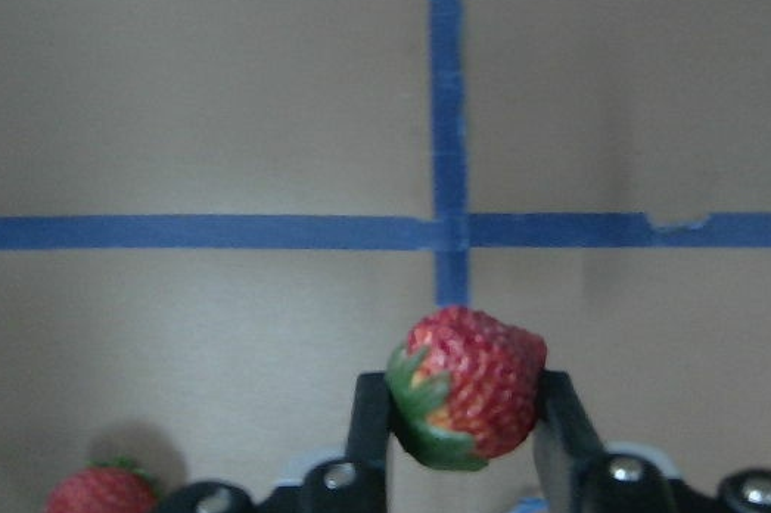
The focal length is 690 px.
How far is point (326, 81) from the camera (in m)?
0.188
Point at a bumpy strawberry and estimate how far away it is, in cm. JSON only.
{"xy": [462, 376], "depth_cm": 13.2}
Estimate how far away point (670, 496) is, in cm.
10.7
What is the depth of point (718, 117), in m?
0.182
